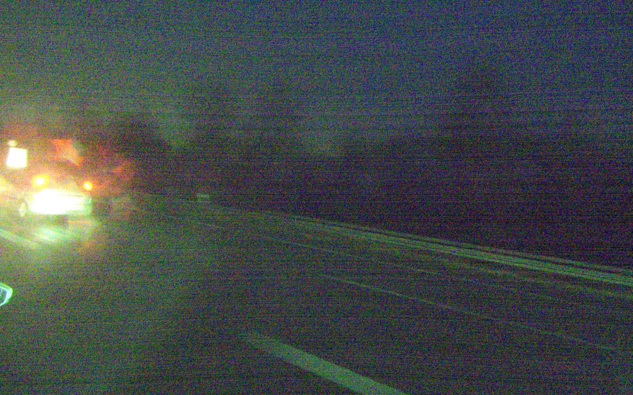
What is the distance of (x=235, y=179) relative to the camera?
27.4 metres

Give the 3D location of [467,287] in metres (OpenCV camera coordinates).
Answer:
(3.86, 2.01, 8.39)

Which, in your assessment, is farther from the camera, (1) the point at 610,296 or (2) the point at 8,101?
(2) the point at 8,101

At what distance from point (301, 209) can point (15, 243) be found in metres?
17.3

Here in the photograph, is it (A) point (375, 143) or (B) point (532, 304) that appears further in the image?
(A) point (375, 143)

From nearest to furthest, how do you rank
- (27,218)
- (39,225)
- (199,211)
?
(39,225), (27,218), (199,211)

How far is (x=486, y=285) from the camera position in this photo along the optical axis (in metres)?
8.94

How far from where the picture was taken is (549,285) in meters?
10.9

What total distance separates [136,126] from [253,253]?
3310 centimetres

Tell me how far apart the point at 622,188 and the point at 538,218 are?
5419 mm

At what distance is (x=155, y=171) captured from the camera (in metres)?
34.7

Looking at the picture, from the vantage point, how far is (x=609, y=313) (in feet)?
25.0

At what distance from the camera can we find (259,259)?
833cm

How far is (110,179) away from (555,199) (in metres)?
40.4

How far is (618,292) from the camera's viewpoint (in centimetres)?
1048

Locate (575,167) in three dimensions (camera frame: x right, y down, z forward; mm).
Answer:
(13841, -1998, 17497)

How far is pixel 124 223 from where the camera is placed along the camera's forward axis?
1153 cm

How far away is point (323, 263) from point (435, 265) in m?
5.03

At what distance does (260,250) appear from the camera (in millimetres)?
9535

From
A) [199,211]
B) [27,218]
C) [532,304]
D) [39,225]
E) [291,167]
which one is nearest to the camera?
[532,304]

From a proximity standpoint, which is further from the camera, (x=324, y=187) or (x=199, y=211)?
(x=324, y=187)

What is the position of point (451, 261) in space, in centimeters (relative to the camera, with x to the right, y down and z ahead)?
(532, 211, 1299)

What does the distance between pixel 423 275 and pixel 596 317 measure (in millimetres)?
3798
